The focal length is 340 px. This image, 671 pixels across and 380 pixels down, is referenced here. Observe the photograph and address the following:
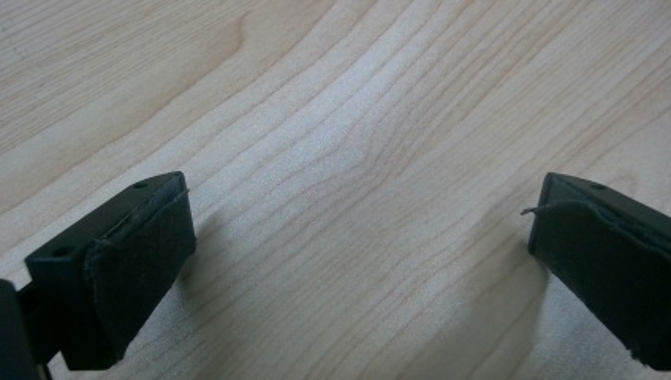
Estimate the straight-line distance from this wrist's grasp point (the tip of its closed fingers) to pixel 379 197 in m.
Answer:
0.011

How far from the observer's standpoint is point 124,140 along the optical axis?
10.8 centimetres

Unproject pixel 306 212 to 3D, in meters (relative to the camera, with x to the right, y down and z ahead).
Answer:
(-0.008, 0.006, 0.099)

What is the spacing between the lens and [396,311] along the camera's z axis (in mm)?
88

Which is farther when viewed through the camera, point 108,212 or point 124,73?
point 124,73

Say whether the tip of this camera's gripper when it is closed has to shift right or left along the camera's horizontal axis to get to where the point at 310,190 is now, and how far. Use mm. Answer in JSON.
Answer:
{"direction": "left", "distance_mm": 17}

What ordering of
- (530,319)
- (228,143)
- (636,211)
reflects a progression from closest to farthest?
(636,211)
(530,319)
(228,143)

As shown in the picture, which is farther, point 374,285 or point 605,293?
point 374,285

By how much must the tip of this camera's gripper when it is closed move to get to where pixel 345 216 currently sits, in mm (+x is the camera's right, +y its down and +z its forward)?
(-7, 5, -13)

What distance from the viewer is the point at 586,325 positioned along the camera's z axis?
0.284 feet

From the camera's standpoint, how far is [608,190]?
0.073 m

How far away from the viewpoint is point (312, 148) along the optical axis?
0.352 feet

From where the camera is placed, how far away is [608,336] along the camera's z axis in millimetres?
87

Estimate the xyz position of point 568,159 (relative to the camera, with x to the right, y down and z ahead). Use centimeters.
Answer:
(7.3, -1.0, 10.6)

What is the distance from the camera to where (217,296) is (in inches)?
3.55

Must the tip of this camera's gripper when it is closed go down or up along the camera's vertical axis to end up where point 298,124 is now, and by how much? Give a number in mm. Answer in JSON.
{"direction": "up", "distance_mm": 23}

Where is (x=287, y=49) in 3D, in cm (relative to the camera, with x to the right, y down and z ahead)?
(-1.7, -5.0, 12.3)

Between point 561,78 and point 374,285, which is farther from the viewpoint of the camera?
point 561,78

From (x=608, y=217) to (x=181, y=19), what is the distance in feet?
0.473

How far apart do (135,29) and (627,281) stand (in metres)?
0.161

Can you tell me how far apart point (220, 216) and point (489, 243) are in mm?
76

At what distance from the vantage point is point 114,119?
0.111m

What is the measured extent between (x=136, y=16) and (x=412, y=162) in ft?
0.380

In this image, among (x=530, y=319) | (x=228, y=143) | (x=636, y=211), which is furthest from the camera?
(x=228, y=143)

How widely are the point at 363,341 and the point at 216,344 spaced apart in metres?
0.037

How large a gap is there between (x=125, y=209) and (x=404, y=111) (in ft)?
0.276

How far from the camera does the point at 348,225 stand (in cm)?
9.8
